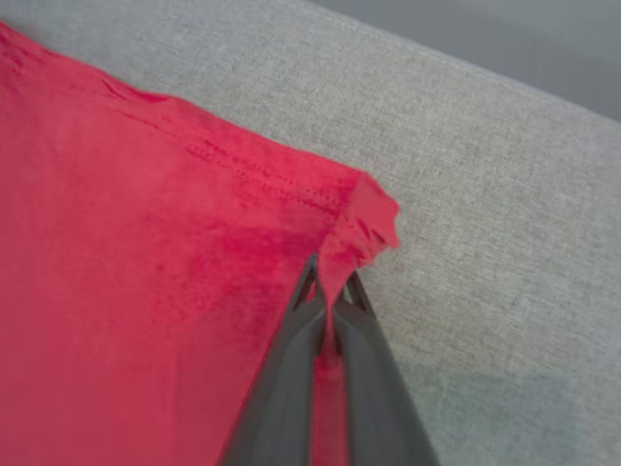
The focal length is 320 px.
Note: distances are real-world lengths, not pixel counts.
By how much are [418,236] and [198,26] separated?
6.34 inches

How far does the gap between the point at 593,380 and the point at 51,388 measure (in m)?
0.22

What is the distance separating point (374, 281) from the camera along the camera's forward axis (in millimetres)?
138

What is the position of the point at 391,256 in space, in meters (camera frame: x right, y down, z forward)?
(0.035, 0.010, 0.140)

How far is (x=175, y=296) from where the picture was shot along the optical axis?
13.6cm

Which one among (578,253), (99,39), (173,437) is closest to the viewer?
(173,437)

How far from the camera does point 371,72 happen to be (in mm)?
164

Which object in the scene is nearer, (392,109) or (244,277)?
(244,277)

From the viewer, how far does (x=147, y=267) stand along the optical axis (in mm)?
139

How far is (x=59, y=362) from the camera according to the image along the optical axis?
129mm

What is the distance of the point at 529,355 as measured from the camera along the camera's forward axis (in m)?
0.13

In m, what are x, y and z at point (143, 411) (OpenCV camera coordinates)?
(-0.065, 0.070, 0.125)

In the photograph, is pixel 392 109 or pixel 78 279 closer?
pixel 78 279

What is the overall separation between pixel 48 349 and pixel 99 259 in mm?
41

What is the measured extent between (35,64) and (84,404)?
0.563 ft

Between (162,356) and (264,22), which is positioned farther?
(264,22)

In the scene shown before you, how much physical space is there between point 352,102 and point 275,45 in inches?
2.11

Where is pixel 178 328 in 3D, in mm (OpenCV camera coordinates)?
(-54, 39, 132)

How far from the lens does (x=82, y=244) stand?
14.0 centimetres

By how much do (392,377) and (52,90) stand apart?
0.676ft

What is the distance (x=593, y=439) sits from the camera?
12.4 cm

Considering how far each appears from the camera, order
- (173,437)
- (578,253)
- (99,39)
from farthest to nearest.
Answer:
(99,39) > (578,253) > (173,437)

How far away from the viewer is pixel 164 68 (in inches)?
6.44
